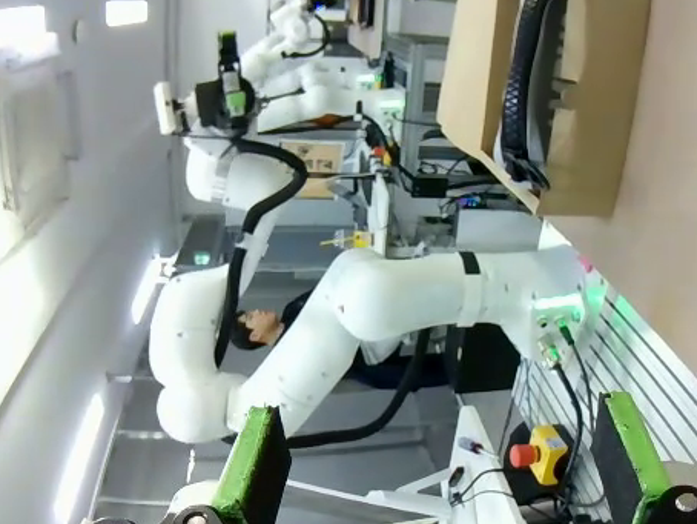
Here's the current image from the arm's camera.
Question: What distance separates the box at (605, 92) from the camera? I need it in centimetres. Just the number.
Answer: 45.3

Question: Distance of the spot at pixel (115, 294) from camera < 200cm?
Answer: Nope

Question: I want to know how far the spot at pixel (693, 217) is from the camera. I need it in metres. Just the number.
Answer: 0.390

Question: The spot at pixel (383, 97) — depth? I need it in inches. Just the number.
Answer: 93.5

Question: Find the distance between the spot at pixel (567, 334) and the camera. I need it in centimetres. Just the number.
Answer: 80.7

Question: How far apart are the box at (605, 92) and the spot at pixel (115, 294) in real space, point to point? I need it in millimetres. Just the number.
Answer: 4271

